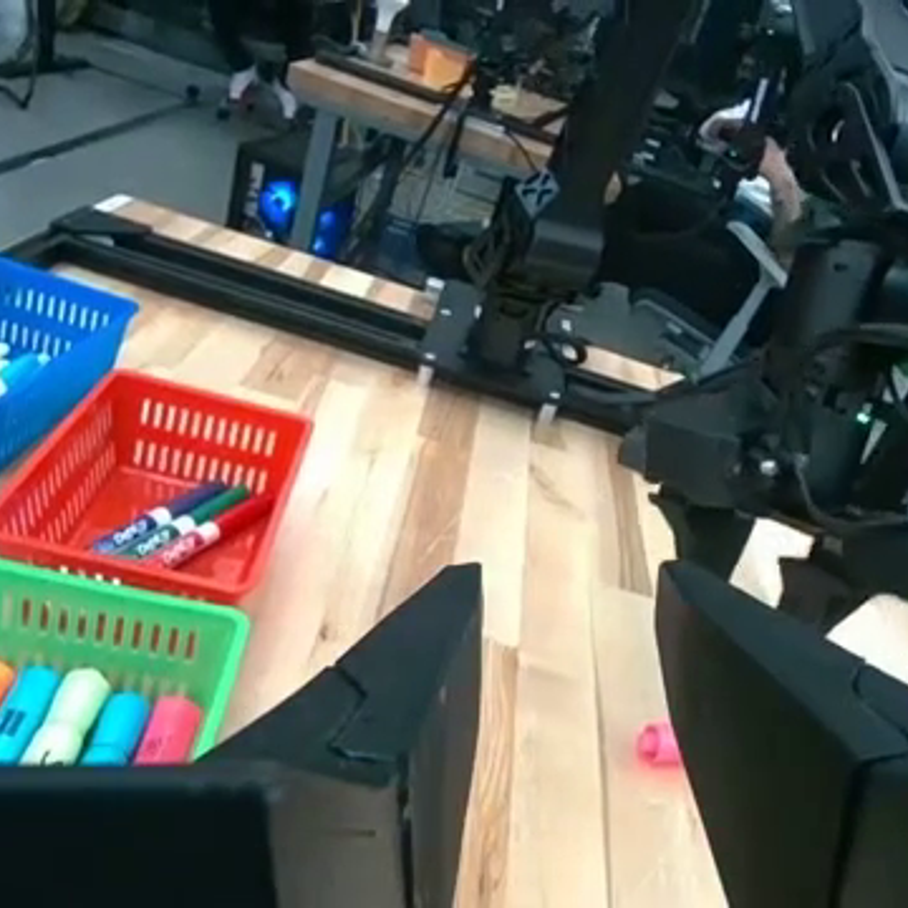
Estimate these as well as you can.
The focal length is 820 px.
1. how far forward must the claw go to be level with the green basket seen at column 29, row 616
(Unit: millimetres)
Roughly 179 millimetres.
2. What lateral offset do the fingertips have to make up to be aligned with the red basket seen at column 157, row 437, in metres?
Left 0.21 metres.
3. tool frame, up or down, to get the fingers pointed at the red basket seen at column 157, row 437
Down.
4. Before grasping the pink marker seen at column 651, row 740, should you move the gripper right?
Yes.
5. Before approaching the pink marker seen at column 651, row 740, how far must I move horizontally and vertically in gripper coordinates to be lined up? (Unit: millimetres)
Right 63 millimetres, then down 213 millimetres.
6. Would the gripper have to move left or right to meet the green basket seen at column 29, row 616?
Left.
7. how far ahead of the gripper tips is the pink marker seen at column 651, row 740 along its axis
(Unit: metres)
Roughly 0.24 metres.
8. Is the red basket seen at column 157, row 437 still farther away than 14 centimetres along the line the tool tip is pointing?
Yes.
